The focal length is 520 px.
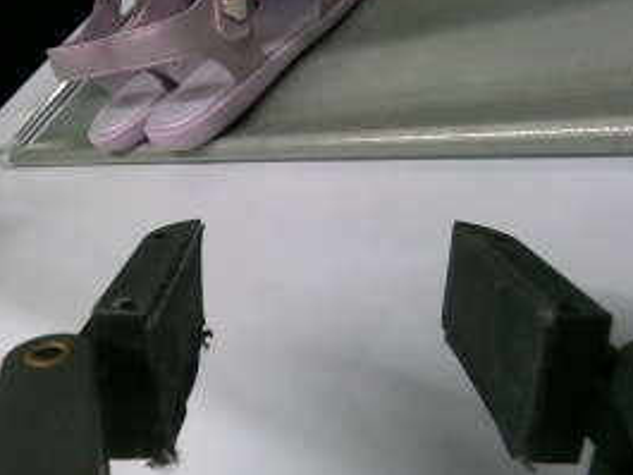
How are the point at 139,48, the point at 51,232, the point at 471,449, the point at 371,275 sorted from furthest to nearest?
1. the point at 51,232
2. the point at 139,48
3. the point at 371,275
4. the point at 471,449

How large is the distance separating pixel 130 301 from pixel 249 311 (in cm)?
10.6

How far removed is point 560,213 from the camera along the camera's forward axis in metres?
0.14

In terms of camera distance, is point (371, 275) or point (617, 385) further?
point (371, 275)

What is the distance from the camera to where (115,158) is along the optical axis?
0.30 m

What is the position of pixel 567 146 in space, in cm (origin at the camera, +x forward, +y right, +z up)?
(15.0, 7.0, 2.6)

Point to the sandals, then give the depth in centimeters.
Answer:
(209,32), 21.7 centimeters

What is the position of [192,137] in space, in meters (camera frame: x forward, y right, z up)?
(0.236, -0.058, 0.047)

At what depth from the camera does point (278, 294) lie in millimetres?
175

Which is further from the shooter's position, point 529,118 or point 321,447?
point 529,118

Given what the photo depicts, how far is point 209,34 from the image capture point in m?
0.22

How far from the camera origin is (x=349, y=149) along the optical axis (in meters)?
0.20

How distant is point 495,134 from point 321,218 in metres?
0.06

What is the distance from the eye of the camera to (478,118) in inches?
6.87

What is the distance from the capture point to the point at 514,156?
0.531 feet

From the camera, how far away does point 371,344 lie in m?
0.15

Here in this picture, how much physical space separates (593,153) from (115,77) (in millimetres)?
266

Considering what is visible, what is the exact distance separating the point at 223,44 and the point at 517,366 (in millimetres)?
191
